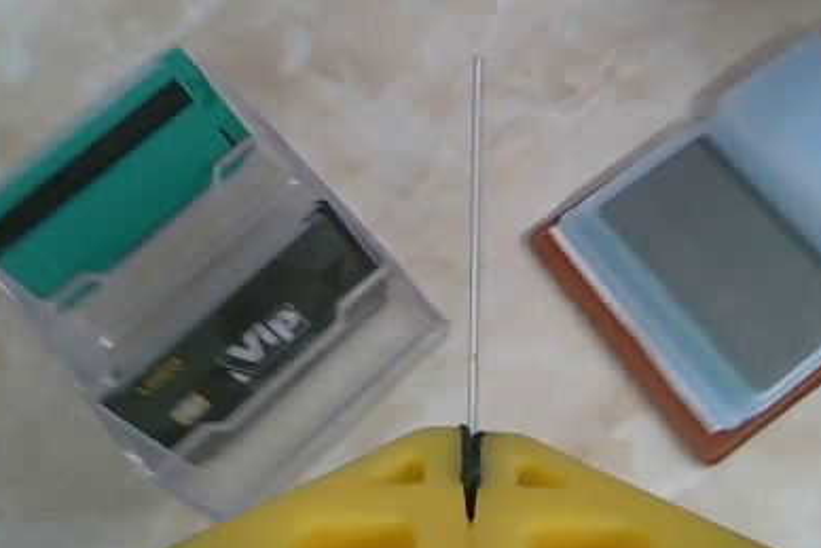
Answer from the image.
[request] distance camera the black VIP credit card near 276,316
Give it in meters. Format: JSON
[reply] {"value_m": 0.282}
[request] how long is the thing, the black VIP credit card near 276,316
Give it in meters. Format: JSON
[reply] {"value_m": 0.093}
